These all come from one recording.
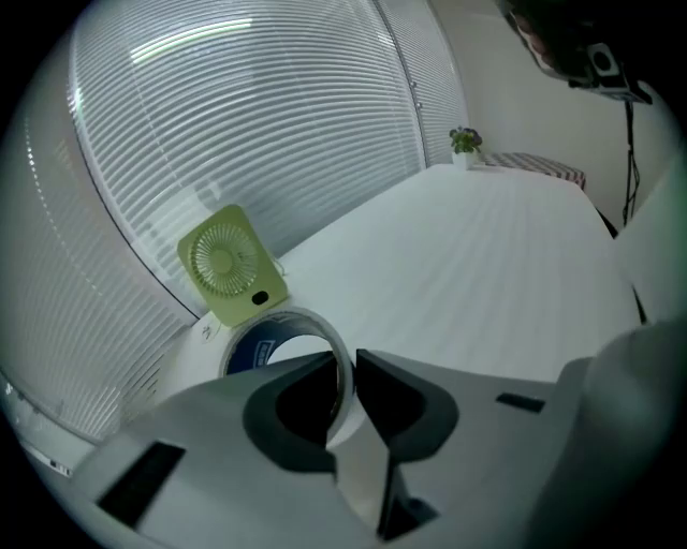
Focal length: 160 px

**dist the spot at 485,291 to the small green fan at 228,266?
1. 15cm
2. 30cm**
2

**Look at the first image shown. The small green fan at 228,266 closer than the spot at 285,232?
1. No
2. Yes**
2

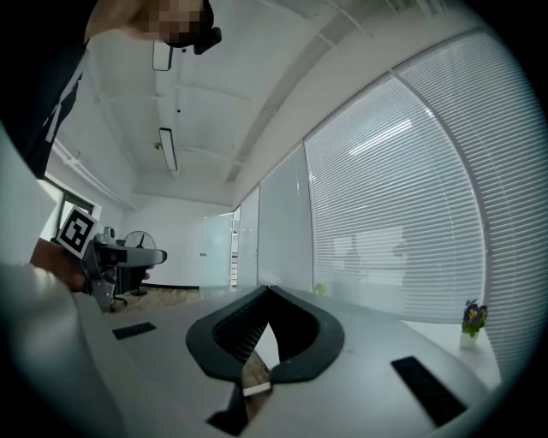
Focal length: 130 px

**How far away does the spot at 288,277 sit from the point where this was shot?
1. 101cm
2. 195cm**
1

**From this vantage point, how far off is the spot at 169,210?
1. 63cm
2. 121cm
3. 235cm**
3

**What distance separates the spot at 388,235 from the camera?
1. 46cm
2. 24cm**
1

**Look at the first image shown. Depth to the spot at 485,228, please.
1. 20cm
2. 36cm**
1

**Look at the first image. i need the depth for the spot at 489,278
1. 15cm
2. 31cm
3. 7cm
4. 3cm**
1

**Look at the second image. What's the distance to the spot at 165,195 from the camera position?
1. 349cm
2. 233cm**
2

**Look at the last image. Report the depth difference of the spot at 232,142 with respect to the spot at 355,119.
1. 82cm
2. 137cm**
2

